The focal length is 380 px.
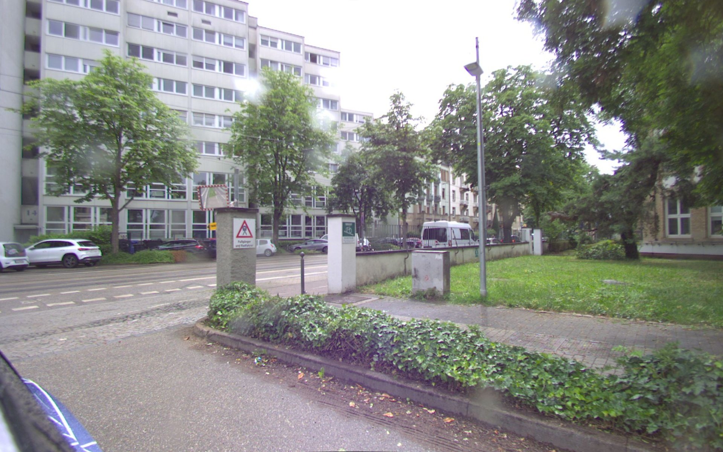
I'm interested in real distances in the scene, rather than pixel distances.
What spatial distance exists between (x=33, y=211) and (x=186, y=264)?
56.7ft

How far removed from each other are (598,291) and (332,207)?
35.6 m

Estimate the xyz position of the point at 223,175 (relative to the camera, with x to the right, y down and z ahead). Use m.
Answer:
(-13.49, -4.88, 38.21)

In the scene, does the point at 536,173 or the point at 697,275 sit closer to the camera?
the point at 697,275

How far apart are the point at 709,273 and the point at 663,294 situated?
20.4 ft

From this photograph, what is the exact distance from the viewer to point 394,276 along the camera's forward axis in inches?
425

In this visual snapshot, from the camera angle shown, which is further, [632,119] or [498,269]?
[498,269]

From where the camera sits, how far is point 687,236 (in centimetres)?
2027

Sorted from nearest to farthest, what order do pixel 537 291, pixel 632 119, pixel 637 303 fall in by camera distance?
pixel 637 303
pixel 537 291
pixel 632 119

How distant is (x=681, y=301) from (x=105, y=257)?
3122 centimetres

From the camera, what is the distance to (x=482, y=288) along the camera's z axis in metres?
8.44

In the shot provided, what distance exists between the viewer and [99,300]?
396 inches

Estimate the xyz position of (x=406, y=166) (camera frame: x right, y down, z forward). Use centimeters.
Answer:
(263, -289, 1931)

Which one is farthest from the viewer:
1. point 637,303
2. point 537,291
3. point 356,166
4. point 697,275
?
point 356,166

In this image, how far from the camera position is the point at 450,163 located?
34.7 meters

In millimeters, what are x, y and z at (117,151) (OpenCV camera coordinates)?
(-16958, -5071, 26719)

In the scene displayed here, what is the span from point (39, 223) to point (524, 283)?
36321 mm

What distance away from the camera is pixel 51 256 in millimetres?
20263

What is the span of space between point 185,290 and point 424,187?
13098 millimetres

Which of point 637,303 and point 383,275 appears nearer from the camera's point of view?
point 637,303

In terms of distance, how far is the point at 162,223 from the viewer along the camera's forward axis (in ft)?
132

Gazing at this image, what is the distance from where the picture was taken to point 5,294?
428 inches

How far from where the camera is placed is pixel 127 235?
28.1m
